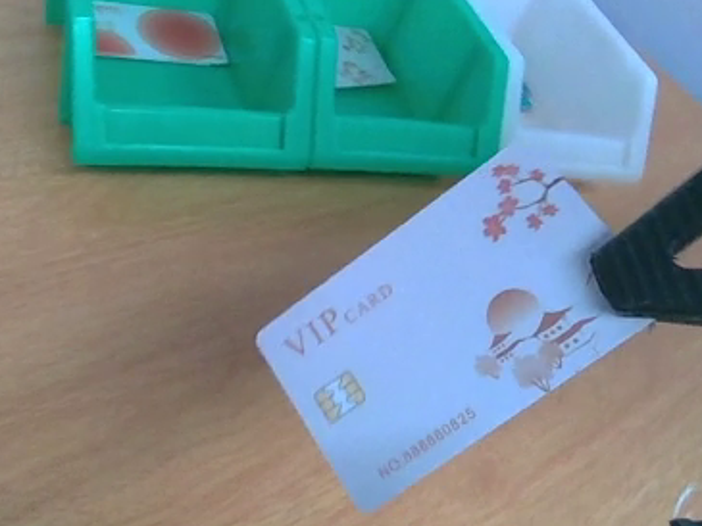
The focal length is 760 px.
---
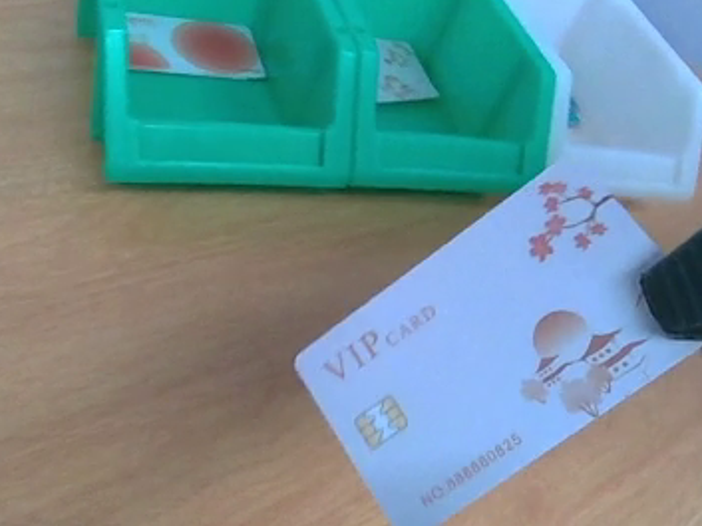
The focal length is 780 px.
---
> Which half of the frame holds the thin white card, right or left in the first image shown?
Right
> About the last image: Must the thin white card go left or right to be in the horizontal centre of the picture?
Left
